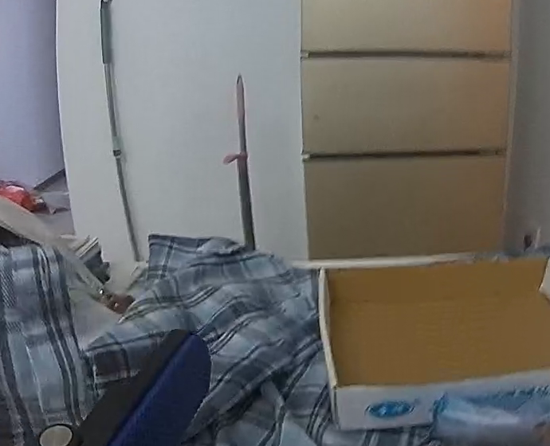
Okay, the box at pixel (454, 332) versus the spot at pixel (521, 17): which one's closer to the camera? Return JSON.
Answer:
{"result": "box at pixel (454, 332)"}
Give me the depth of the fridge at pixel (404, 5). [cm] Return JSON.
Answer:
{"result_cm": 105.1}
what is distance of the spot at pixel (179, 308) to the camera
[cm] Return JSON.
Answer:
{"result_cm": 43.4}
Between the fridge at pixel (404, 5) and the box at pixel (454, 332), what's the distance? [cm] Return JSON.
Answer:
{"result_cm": 89.3}
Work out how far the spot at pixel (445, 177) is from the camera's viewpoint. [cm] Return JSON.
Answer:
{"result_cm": 118.7}
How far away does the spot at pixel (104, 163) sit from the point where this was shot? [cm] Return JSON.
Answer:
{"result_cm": 178.5}
